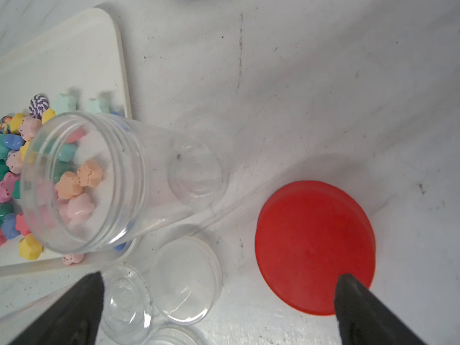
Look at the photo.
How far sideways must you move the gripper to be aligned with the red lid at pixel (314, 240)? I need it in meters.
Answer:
Right 0.054 m
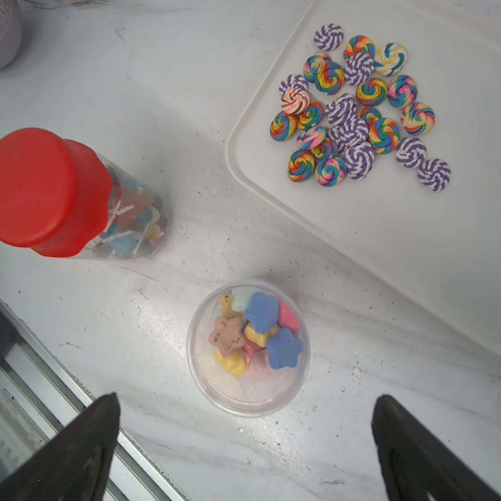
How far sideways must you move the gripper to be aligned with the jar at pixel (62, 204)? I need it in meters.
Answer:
Left 0.103 m
